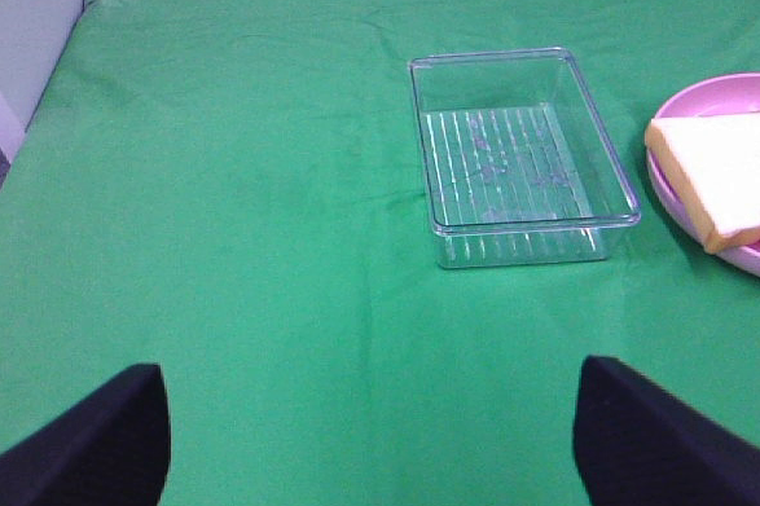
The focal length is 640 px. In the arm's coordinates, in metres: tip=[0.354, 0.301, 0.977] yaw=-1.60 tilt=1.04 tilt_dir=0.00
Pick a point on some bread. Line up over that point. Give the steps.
Bread: at (721, 162)
Going straight down, the gripper lands: below the image
Gap right in the image ≈ 0.243 m
Gap up in the image ≈ 0.272 m
Image right, in the arm's axes = (cos(yaw), sin(yaw)) = (cos(-1.60), sin(-1.60)) = (-0.029, -1.000)
Image up, in the arm's axes = (-sin(yaw), cos(yaw)) = (1.000, -0.029)
Move = gap right × image right + gap up × image up = 0.243 × (-0.029, -1.000) + 0.272 × (1.000, -0.029) = (0.265, -0.251) m
Target = tip + move = (0.354, 0.301) + (0.265, -0.251) = (0.619, 0.050) m
Distance to move = √(0.265² + (-0.251)²) = 0.365 m
Lined up before the move (within 0.02 m)? 0.365 ≥ 0.02, so no
